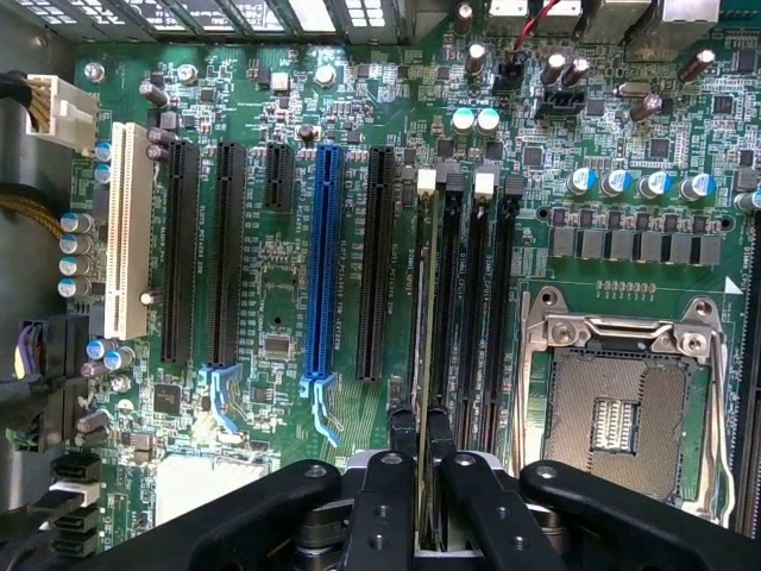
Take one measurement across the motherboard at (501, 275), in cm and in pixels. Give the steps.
True size ~ 26.9 cm
Endpoints: (62, 292), (749, 267)
Apparent size = sqrt((749 - 62)**2 + (292 - 267)**2) = 687 px
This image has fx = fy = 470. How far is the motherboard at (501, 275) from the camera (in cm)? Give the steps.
Distance = focal length * true size / apparent size = 470 * 26.9 / 687 = 18.4 cm
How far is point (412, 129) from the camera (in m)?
0.183
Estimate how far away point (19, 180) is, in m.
0.187
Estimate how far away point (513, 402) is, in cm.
18.0
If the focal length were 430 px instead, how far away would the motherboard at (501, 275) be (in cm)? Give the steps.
Distance = focal length * true size / apparent size = 430 * 26.9 / 687 = 16.8 cm
